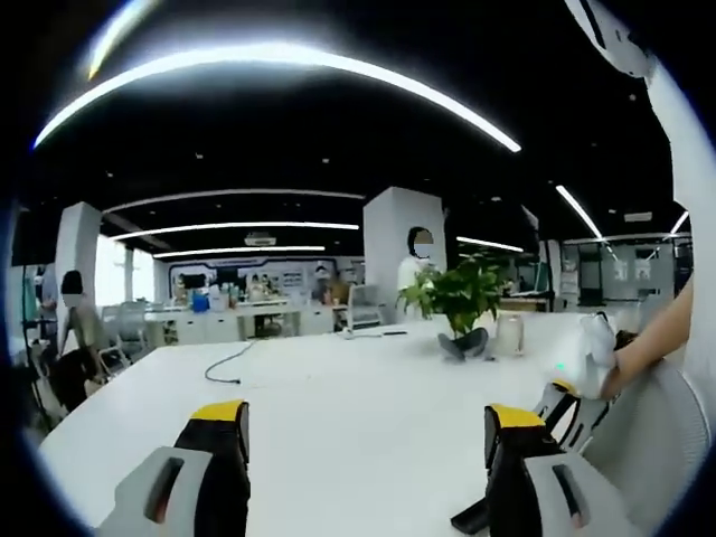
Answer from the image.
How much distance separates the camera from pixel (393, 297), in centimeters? 342.4 cm
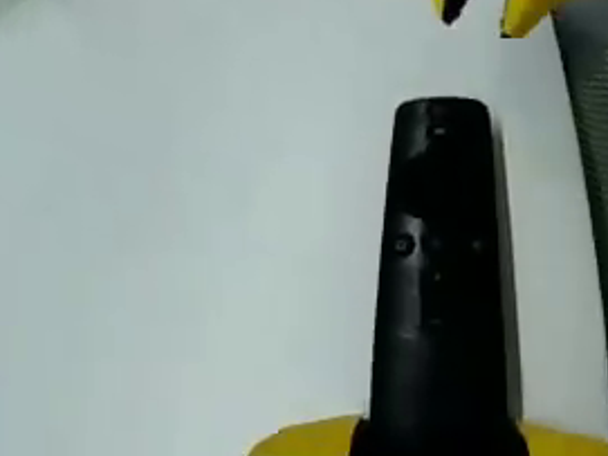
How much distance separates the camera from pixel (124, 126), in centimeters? 24.4 cm
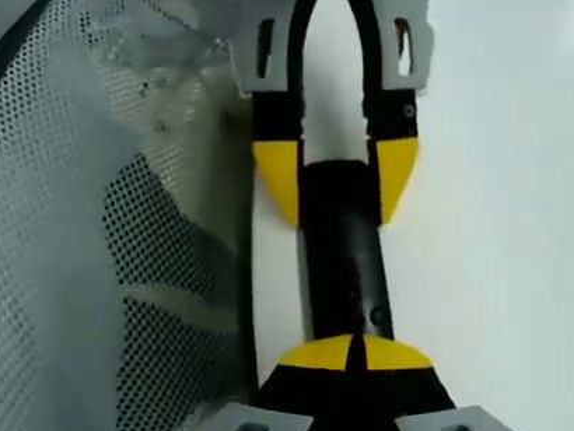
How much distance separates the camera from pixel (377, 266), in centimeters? 13.7 cm
